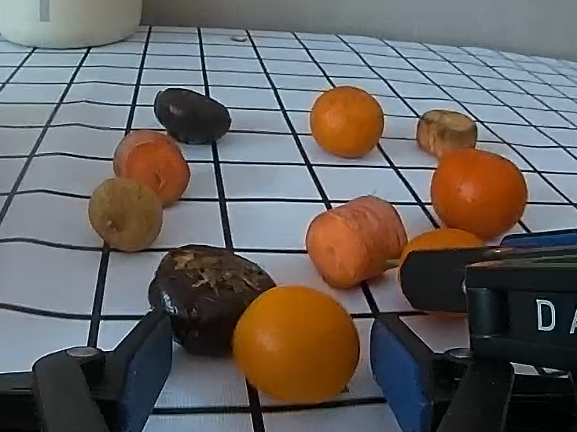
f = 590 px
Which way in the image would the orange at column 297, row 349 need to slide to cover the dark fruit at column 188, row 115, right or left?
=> Left.
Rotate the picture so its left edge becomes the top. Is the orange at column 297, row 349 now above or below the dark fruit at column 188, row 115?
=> Below.
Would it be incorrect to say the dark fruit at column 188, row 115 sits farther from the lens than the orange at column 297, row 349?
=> No.
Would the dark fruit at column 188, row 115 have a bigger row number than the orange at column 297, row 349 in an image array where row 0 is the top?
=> No.
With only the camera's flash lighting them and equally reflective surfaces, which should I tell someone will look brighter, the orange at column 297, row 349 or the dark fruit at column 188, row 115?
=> The orange.
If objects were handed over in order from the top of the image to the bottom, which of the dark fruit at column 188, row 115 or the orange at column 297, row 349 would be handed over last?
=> The orange.
